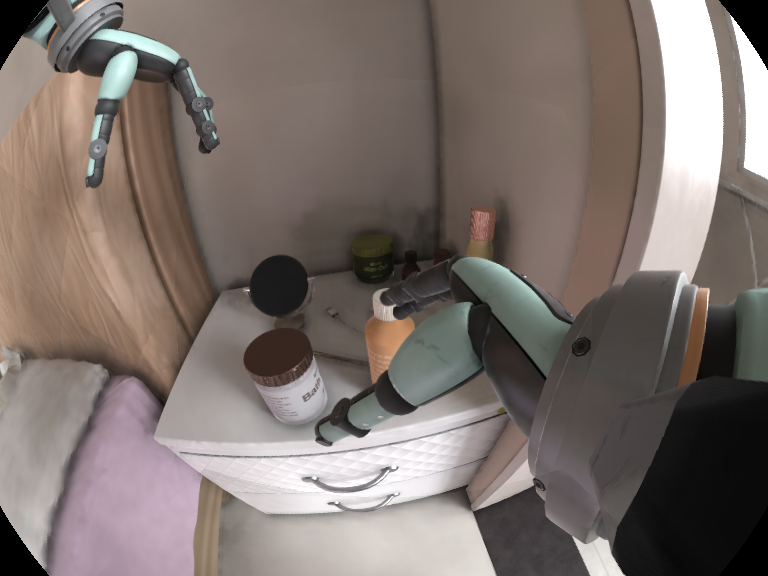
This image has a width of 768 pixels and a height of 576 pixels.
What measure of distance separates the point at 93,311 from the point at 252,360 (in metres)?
0.380

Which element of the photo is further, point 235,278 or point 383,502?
point 235,278

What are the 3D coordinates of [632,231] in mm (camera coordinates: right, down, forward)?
(180, -41, 130)

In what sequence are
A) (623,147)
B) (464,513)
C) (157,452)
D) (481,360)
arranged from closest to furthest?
(481,360) → (623,147) → (157,452) → (464,513)

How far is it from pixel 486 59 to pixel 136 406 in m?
0.820

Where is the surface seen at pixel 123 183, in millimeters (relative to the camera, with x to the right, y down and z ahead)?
(-450, -181, 275)

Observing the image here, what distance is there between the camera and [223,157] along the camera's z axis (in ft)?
1.512

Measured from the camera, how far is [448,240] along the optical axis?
60.2 cm

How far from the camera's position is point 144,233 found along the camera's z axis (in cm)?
34.8

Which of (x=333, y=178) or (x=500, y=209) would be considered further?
(x=333, y=178)

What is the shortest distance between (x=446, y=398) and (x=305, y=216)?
0.473m

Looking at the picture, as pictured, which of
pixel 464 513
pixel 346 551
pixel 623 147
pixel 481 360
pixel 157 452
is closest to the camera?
pixel 481 360

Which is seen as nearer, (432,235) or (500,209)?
(500,209)

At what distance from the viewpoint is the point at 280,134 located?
0.467 meters

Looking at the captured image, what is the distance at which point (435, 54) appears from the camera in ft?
1.379

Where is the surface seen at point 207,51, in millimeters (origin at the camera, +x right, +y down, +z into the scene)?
(-383, -514, 319)

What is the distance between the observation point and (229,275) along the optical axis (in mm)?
602

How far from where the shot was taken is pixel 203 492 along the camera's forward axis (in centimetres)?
39.3

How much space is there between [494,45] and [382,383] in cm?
44.5

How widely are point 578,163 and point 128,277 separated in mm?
645

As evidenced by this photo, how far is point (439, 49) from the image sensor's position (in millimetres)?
396

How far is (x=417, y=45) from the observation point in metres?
0.407

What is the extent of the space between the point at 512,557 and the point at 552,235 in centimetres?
72.0
